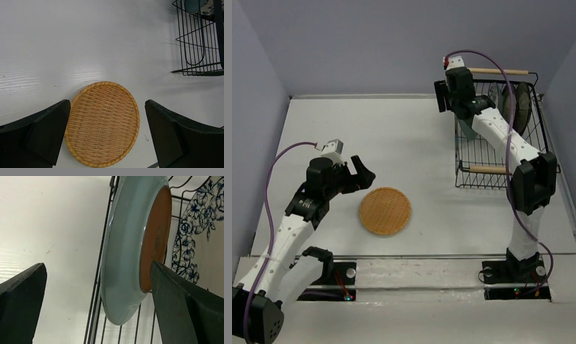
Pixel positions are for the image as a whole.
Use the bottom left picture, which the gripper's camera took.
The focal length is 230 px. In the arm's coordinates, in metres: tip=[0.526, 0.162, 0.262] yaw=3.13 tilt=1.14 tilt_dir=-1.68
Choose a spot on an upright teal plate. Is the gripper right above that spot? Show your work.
Upright teal plate: at (131, 229)
Spot straight below the gripper: (75, 284)
Error right in the picture ~ 0.038 m
Error up in the picture ~ 0.040 m
Picture right, in the arm's axes = (cos(yaw), sin(yaw)) = (cos(3.13), sin(3.13)) = (-1.000, 0.012)
Picture up, in the arm's axes = (-sin(yaw), cos(yaw)) = (-0.012, -1.000)
Move = error right * picture right + error up * picture up = 0.038 * (-1.000, 0.012) + 0.040 * (-0.012, -1.000) = (-0.038, -0.040) m
Goal = tip + move = (0.526, 0.162) + (-0.038, -0.040) = (0.488, 0.122) m
Length of the move = sqrt((-0.038)**2 + (-0.040)**2) = 0.055 m
Lined up (within 0.02 m)? 0.055 >= 0.02, so no
